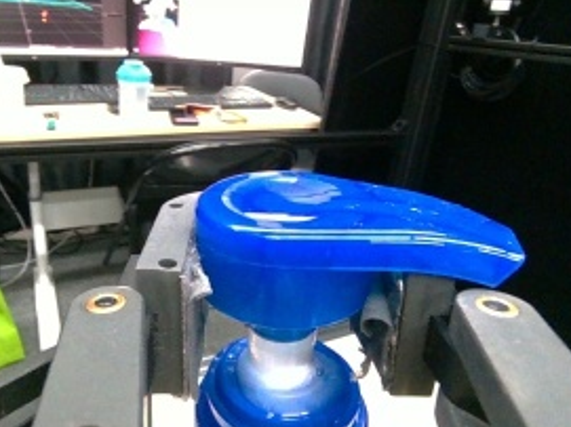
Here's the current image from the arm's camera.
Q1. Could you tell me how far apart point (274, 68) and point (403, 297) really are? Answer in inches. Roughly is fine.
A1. 63 inches

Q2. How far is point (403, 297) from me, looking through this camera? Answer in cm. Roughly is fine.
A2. 8 centimeters

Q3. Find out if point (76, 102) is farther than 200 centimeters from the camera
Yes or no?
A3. No

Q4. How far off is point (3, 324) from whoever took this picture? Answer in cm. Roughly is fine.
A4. 118 centimeters

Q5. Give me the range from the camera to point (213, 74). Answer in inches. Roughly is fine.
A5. 66 inches

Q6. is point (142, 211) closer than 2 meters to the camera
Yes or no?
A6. Yes

